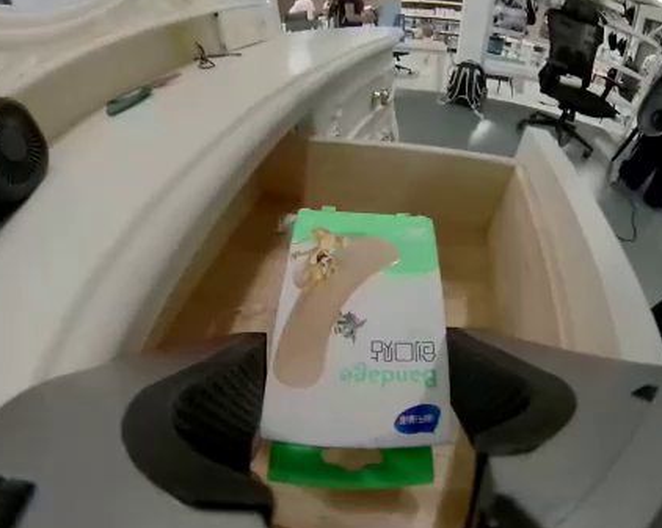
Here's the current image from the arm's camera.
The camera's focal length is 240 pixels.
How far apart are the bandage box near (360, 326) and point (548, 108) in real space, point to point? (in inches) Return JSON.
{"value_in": 126}
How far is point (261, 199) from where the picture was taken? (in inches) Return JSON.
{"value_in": 10}
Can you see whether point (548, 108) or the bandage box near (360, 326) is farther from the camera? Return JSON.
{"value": "point (548, 108)"}
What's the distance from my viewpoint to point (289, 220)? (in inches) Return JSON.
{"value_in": 10}
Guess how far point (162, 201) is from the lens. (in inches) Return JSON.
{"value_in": 3}
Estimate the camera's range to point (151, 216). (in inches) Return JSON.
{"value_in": 3}
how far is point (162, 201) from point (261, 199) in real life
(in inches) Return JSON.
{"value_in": 8}
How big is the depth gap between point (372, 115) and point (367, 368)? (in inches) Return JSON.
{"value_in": 10}
